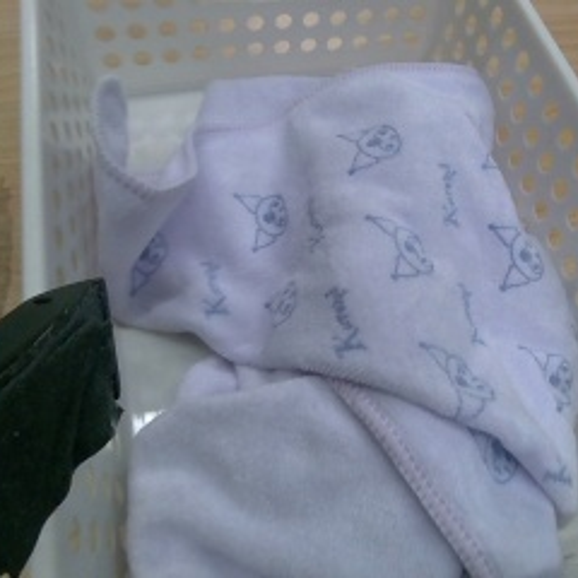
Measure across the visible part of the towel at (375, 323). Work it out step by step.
True span: about 16.7 cm
Edges: (165, 332), (569, 316)
Span in the image = sqrt((569 - 165)^2 + (332 - 316)^2) = 404 px
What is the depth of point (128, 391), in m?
0.21
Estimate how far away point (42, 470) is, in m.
0.07
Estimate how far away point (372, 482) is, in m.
0.15
